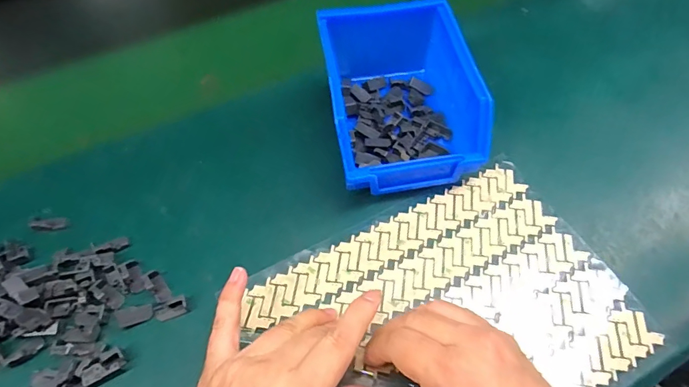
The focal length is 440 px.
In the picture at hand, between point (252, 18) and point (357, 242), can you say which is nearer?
point (357, 242)

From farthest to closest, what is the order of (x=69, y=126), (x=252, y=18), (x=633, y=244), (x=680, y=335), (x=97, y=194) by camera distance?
(x=252, y=18), (x=69, y=126), (x=97, y=194), (x=633, y=244), (x=680, y=335)

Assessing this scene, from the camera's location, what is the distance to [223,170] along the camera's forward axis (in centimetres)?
36.6

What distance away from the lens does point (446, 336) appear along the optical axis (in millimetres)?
223

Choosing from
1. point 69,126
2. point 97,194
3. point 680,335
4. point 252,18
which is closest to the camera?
point 680,335

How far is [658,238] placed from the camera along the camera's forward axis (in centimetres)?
32.1

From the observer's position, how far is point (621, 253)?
1.032ft

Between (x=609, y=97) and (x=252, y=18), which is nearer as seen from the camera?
(x=609, y=97)

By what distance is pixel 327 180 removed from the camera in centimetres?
35.8

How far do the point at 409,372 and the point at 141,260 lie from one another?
0.683 ft

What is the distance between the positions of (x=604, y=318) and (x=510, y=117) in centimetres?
18.0

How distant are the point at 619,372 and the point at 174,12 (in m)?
0.615

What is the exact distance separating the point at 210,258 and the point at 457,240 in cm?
17.9

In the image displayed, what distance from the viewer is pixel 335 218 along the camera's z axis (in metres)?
0.336

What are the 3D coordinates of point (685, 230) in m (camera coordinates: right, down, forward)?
(0.260, 0.028, 0.321)

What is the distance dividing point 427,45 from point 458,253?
18.6cm

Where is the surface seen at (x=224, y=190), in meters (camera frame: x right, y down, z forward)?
(-0.095, -0.003, 0.356)

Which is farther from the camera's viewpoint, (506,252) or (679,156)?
(679,156)

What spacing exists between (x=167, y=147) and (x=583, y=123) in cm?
36.0

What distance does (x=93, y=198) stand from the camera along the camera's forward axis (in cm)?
35.2

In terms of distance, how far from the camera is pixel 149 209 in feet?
1.131

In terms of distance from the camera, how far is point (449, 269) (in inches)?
12.12

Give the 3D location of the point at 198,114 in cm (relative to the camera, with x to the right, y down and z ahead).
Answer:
(-13.0, -7.0, 40.2)
